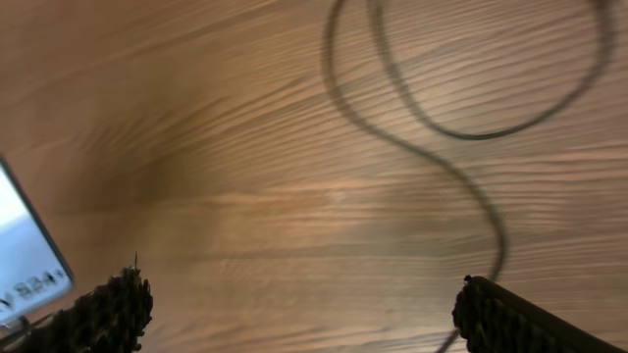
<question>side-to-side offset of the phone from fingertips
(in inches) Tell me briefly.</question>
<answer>Should be 7.1 in left.</answer>
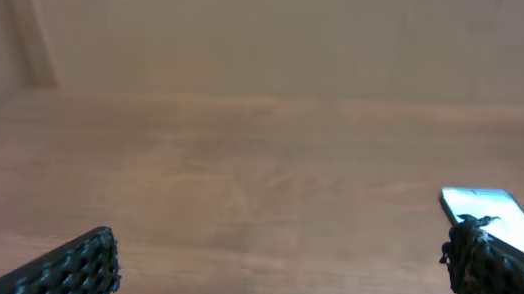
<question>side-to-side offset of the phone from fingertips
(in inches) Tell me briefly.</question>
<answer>Should be 8.7 in right.</answer>
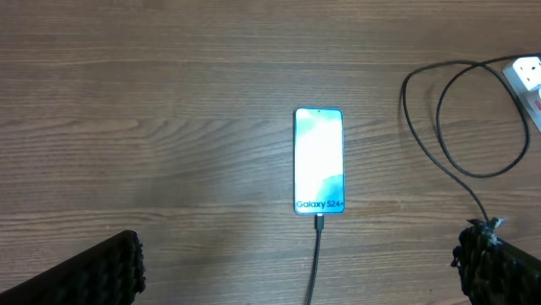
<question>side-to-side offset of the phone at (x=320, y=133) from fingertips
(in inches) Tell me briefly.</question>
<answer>Should be 1.7 in right.</answer>
